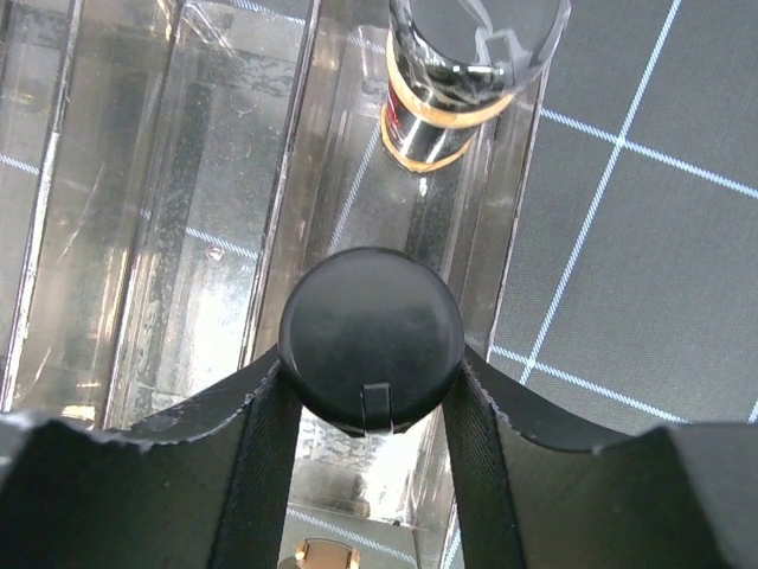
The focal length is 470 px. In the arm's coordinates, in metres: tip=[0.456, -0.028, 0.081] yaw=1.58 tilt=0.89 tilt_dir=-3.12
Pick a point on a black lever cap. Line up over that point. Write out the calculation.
Black lever cap: pixel (372, 344)
Going straight down, the gripper lands at: (372, 340)
Error right in the picture ≈ 0.002 m
Error up in the picture ≈ 0.004 m
Picture right, in the arm's axes = (cos(yaw), sin(yaw)) = (cos(1.58), sin(1.58)) = (-0.009, 1.000)
Picture up, in the arm's axes = (-sin(yaw), cos(yaw)) = (-1.000, -0.009)
Move = error right × picture right + error up × picture up = 0.002 × (-0.009, 1.000) + 0.004 × (-1.000, -0.009) = (-0.004, 0.002) m
New position = tip + move = (0.456, -0.028) + (-0.004, 0.002) = (0.452, -0.026) m
Length of the move = √((-0.004)² + 0.002²) = 0.004 m
Already lined up (within 0.02 m)? 0.004 < 0.02, so yes
